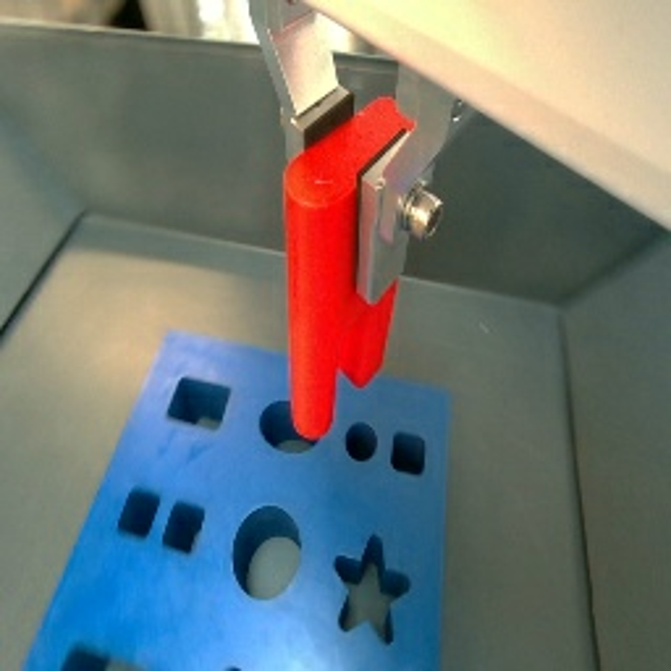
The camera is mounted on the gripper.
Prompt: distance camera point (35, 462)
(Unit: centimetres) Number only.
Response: 33.9

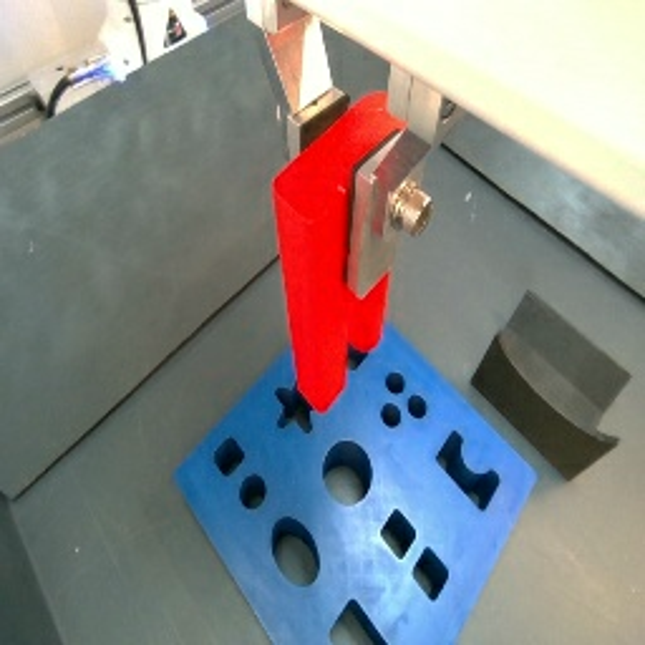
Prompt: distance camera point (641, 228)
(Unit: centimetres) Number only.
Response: 53.8

